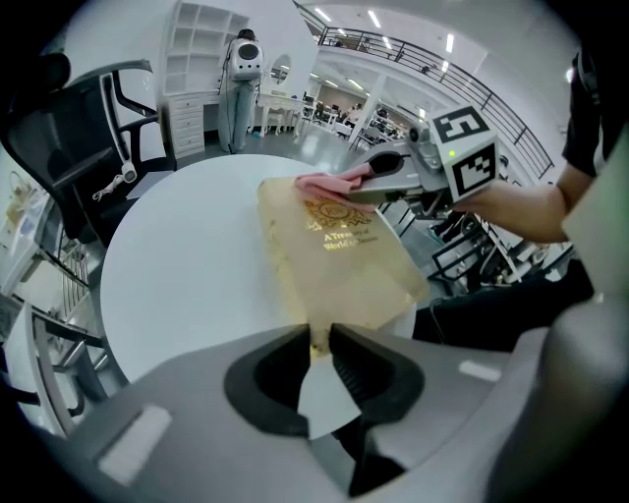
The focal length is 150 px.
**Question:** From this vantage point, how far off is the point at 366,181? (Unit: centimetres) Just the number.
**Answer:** 17.2

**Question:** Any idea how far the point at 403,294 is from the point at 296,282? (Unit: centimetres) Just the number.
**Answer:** 11.9

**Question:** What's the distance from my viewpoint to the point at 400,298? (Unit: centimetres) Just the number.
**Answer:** 14.8

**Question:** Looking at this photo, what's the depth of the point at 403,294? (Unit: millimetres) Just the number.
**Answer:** 150

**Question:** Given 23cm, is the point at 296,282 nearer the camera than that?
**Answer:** Yes

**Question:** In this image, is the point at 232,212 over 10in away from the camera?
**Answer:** No

